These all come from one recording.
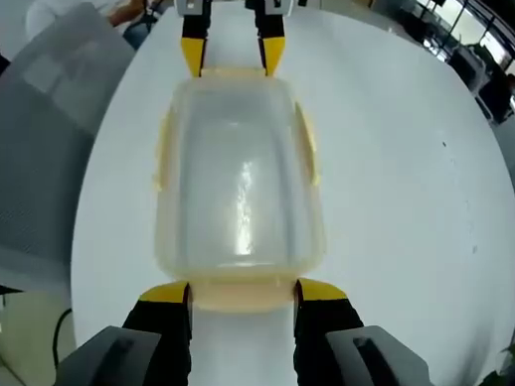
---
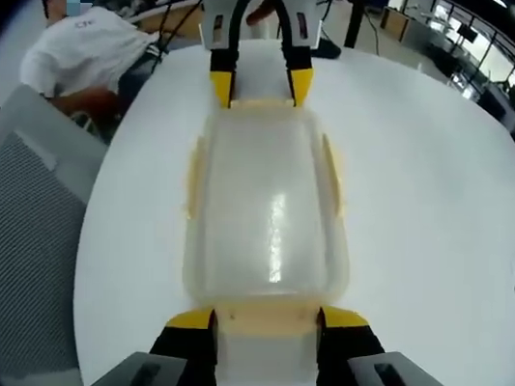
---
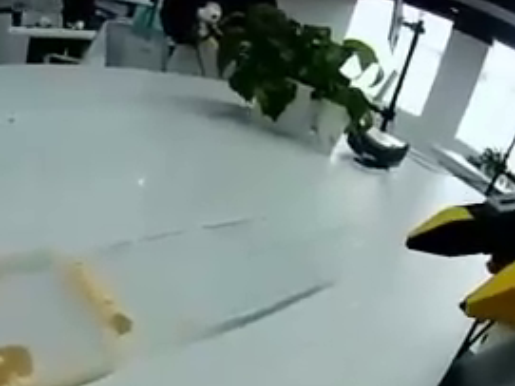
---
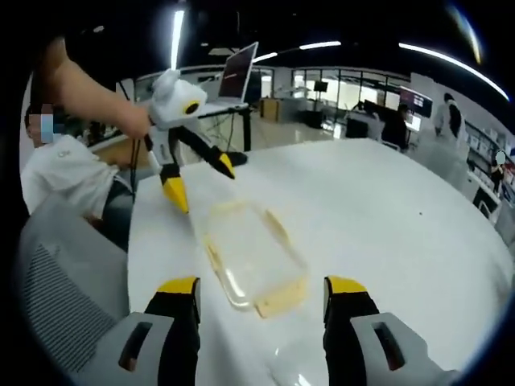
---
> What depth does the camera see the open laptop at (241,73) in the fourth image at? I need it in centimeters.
Around 49.0 cm
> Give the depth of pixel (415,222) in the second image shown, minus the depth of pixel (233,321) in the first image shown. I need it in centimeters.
-2.4 cm
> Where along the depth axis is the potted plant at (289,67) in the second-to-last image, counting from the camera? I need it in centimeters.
Around 82.6 cm
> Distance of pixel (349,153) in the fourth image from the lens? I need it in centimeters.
Around 60.2 cm
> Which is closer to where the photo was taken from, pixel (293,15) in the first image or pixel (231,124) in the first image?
Pixel (231,124) in the first image
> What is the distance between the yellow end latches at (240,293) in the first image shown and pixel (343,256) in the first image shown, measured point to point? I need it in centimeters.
Around 13.6 cm
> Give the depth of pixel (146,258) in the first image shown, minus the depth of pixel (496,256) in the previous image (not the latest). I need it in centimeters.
-5.4 cm
